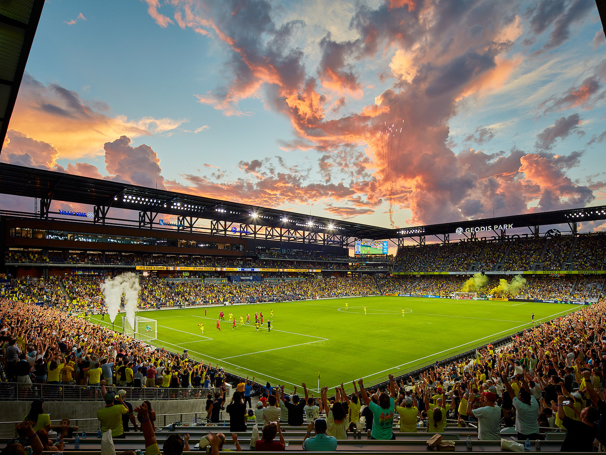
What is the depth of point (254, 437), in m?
4.63
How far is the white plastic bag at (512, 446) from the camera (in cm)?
448.8
